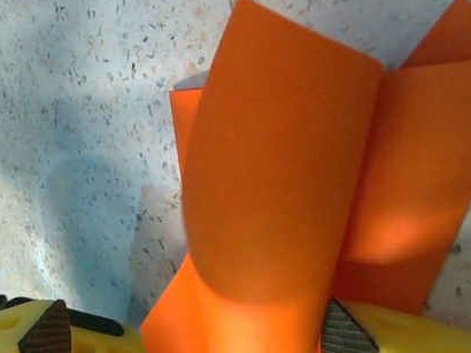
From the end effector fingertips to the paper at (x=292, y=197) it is 1.4 inches.
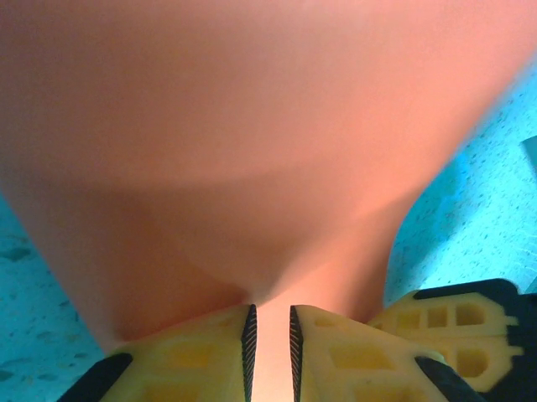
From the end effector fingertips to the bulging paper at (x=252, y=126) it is 2.2 inches.
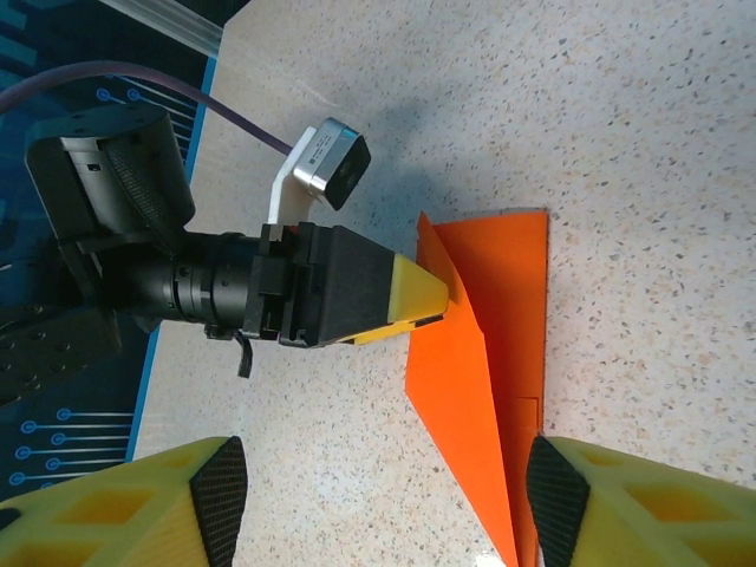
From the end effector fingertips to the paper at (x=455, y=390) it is 7.2 inches.
